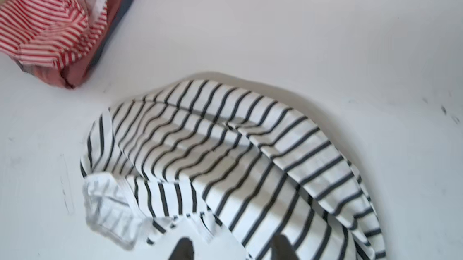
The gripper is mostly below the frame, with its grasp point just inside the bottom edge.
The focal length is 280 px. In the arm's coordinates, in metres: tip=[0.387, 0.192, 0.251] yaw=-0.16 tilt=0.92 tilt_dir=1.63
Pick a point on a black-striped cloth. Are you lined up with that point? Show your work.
Black-striped cloth: at (204, 147)
Going straight down, the gripper lands at: (286, 240)
Error right in the picture ≈ -0.096 m
Error up in the picture ≈ 0.100 m
Picture right, in the arm's axes = (cos(yaw), sin(yaw)) = (cos(-0.16), sin(-0.16)) = (0.987, -0.159)
Picture up, in the arm's axes = (-sin(yaw), cos(yaw)) = (0.159, 0.987)
Move = error right * picture right + error up * picture up = -0.096 * (0.987, -0.159) + 0.100 * (0.159, 0.987) = (-0.079, 0.114) m
New position = tip + move = (0.387, 0.192) + (-0.079, 0.114) = (0.308, 0.306) m
Distance to move = sqrt((-0.079)^2 + 0.114^2) = 0.139 m
Lined up (within 0.02 m)? 0.139 >= 0.02, so no
